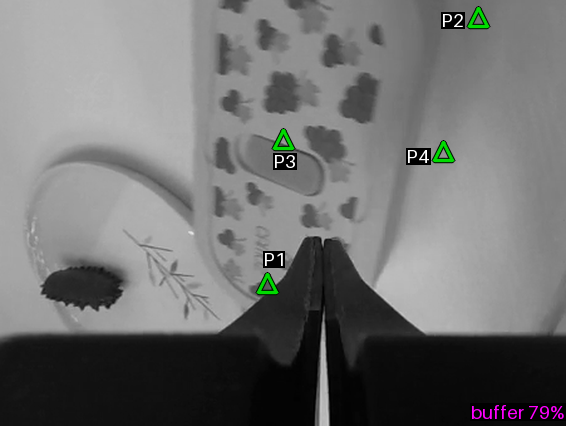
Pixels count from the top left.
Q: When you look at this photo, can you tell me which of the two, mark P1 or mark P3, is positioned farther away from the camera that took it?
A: mark P1
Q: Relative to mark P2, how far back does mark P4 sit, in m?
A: 0.034 metres
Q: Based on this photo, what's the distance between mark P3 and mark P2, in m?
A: 0.097 metres
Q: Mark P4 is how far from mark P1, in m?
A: 0.109 metres
